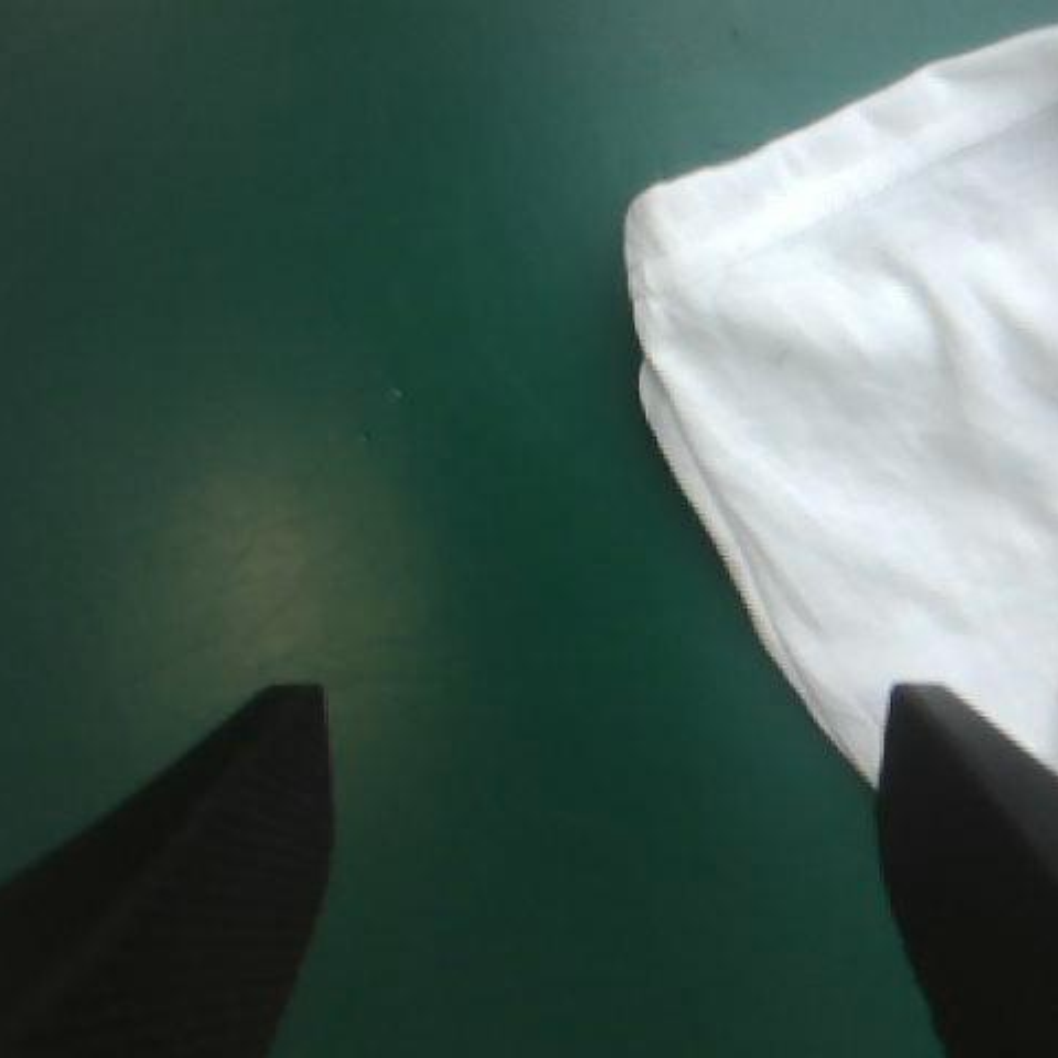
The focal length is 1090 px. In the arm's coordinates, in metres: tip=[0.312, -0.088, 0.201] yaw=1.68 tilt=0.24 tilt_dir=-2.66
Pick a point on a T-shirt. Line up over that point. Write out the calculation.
T-shirt: pixel (1008, 419)
Going straight down, the gripper lands at: (658, 532)
Offset right in the picture ≈ 0.075 m
Offset up in the picture ≈ 0.025 m
Picture right, in the arm's axes = (cos(yaw), sin(yaw)) = (cos(1.68), sin(1.68)) = (-0.109, 0.994)
Picture up, in the arm's axes = (-sin(yaw), cos(yaw)) = (-0.994, -0.109)
Move = offset right * picture right + offset up * picture up = 0.075 * (-0.109, 0.994) + 0.025 * (-0.994, -0.109) = (-0.033, 0.072) m
Target = tip + move = (0.312, -0.088) + (-0.033, 0.072) = (0.279, -0.016) m
Length of the move = sqrt((-0.033)^2 + 0.072^2) = 0.079 m
Lined up to begin with (within 0.02 m)? 0.079 >= 0.02, so no
